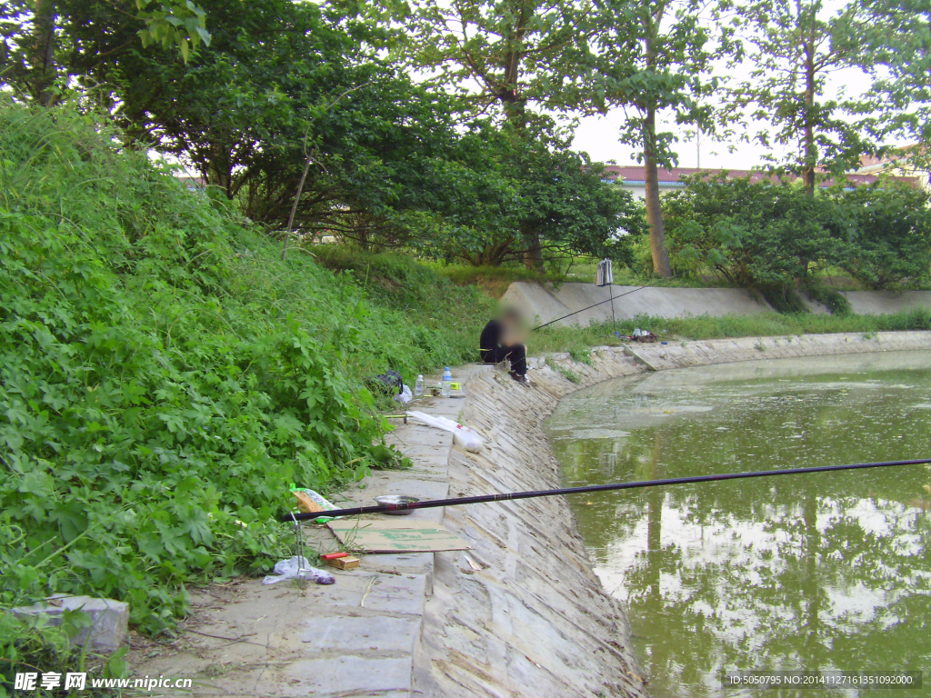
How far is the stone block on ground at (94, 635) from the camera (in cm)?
226.4
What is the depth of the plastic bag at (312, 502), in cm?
382.4
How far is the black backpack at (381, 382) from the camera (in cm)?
714.5
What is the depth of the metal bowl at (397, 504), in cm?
388.9
